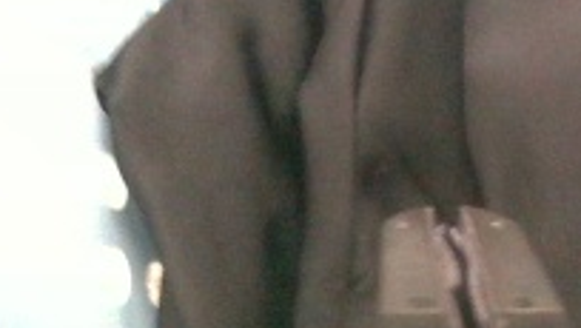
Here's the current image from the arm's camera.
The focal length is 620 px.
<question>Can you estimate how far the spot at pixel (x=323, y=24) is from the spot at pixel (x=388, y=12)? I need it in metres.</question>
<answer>0.016 m</answer>
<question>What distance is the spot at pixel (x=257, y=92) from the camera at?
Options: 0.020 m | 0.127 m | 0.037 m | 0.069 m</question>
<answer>0.127 m</answer>
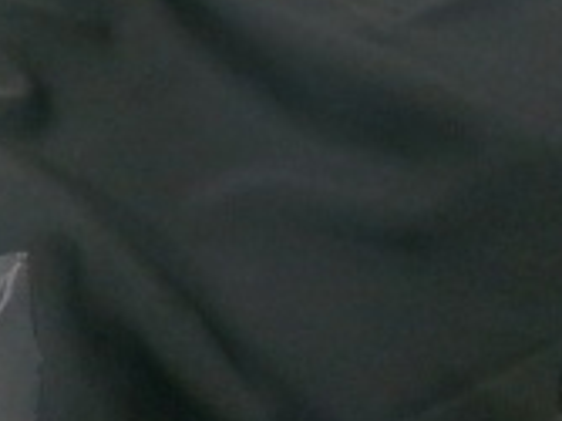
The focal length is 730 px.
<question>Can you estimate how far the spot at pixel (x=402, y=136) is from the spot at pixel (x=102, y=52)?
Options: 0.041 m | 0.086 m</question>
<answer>0.086 m</answer>
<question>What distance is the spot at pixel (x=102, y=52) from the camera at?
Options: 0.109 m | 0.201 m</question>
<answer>0.201 m</answer>
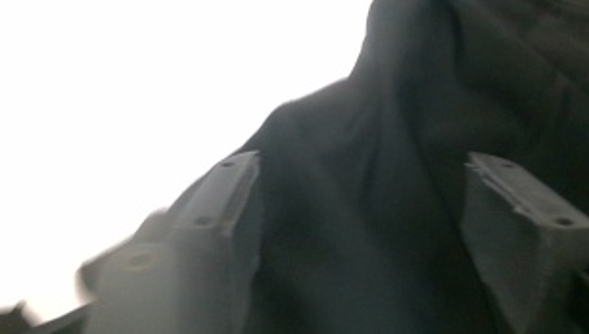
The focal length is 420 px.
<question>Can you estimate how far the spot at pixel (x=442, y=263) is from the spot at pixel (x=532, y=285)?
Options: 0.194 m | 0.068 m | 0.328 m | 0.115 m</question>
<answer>0.068 m</answer>
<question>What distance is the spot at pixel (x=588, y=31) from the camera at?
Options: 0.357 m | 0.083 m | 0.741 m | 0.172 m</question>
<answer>0.172 m</answer>
